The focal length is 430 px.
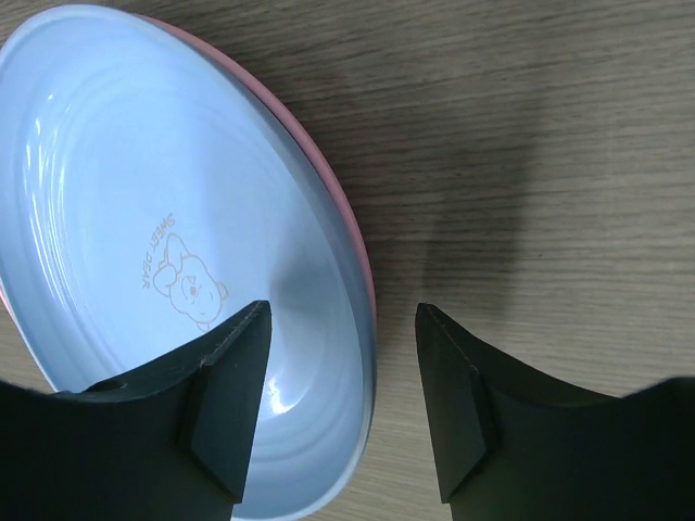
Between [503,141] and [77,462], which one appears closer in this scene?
[77,462]

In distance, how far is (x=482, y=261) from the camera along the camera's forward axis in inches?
5.68

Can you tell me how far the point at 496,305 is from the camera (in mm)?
148

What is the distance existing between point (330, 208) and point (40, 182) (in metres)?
0.147

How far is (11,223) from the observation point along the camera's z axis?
0.192 metres

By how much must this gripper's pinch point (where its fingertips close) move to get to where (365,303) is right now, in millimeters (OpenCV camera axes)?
(7, -6, -27)

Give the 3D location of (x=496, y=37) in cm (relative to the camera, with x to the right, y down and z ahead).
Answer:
(4.2, -6.3, 11.9)

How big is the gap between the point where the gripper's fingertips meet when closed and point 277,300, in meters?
0.027

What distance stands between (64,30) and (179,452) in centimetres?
13.6

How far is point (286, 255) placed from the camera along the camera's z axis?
0.153 m

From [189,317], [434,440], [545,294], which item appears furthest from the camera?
[189,317]

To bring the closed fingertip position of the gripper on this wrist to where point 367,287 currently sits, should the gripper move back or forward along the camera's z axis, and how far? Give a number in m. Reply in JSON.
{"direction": "back", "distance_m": 0.024}

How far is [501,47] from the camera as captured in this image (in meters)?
0.120

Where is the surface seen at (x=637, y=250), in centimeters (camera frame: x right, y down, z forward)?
(8.6, -0.3, 12.6)

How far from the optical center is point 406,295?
6.30 inches

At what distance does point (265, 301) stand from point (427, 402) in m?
0.063

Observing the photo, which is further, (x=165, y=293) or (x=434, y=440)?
(x=165, y=293)

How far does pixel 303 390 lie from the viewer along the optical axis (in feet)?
0.554

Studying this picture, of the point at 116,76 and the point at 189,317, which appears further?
the point at 189,317

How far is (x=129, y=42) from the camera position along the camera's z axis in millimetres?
133

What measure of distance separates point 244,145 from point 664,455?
0.135m

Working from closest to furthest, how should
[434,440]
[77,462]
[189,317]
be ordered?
[77,462], [434,440], [189,317]

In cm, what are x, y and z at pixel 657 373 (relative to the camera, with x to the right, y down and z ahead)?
(10.0, 3.7, 13.7)

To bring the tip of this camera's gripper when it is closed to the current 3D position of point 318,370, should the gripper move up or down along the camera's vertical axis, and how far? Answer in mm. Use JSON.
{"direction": "down", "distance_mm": 24}

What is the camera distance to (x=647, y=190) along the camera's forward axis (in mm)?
120

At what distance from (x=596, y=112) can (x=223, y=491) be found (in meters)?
0.136

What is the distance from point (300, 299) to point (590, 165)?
0.103 meters
